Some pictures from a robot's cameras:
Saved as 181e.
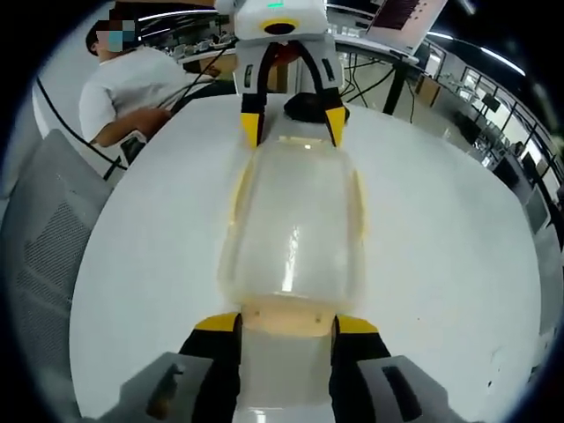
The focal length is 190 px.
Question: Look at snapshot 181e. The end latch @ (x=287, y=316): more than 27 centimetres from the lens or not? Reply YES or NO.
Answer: NO.

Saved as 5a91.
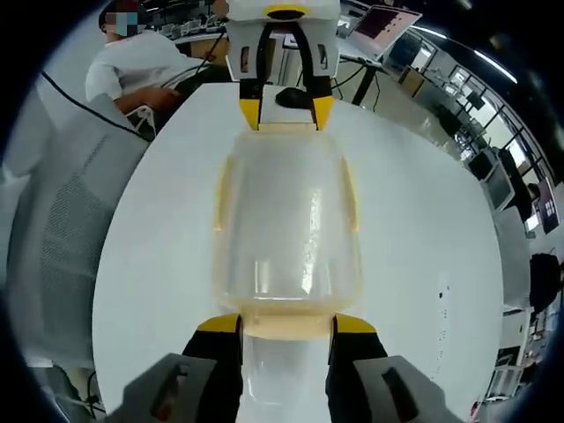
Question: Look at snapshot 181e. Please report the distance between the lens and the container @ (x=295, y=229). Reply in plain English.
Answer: The container @ (x=295, y=229) has a depth from the camera of 15.5 centimetres.

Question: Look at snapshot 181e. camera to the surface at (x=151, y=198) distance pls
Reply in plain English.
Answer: The depth of the surface at (x=151, y=198) is 17.5 centimetres.

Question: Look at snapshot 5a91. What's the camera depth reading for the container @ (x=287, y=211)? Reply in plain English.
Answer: In camera coordinates, the container @ (x=287, y=211) has a depth of 20.1 centimetres.

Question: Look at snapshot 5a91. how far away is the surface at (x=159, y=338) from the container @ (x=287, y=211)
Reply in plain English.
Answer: distance from the container @ (x=287, y=211) to the surface at (x=159, y=338) is roughly 22.5 centimetres

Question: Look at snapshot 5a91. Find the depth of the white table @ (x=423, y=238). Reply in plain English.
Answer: From the lens, the white table @ (x=423, y=238) is about 27.9 centimetres away.

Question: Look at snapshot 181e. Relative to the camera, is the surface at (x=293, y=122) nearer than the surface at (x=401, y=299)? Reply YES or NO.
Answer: NO.

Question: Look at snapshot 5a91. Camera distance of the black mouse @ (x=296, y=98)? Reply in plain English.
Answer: The camera sees the black mouse @ (x=296, y=98) at a depth of 34.8 centimetres.

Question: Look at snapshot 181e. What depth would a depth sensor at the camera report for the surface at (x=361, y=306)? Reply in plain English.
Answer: The depth at the surface at (x=361, y=306) is 12.7 centimetres.

